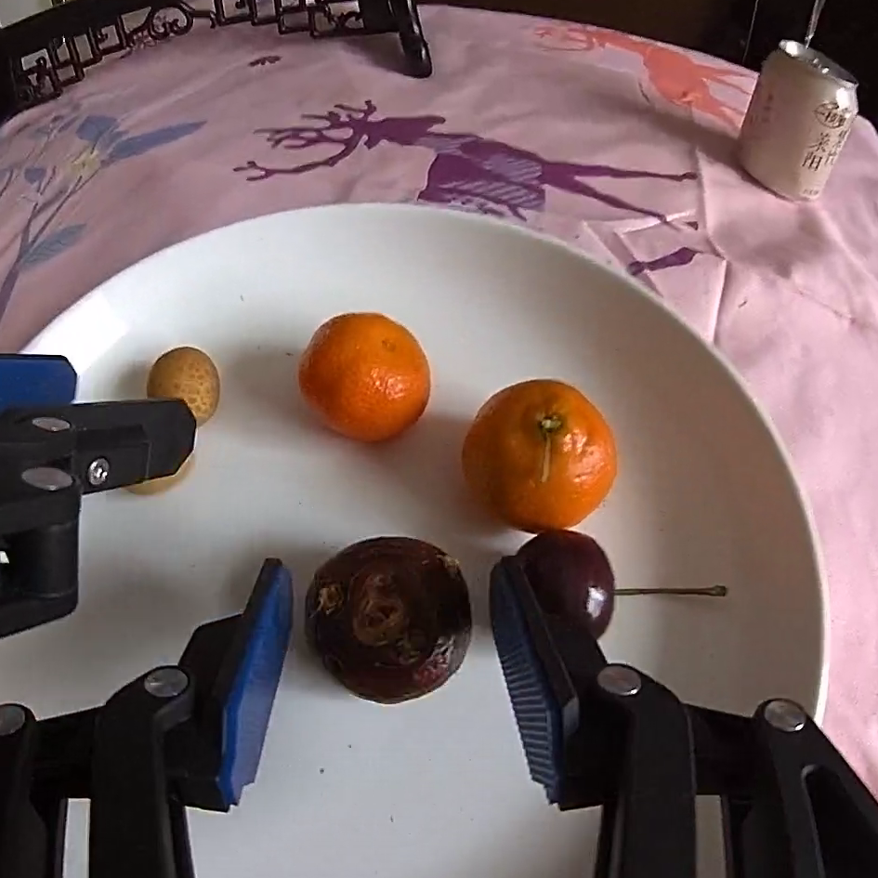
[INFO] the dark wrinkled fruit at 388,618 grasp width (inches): 1.5
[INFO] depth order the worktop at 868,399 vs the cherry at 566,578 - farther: worktop
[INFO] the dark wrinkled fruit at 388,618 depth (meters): 0.117
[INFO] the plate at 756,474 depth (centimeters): 13.7
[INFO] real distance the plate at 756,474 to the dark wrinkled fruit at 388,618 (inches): 4.2
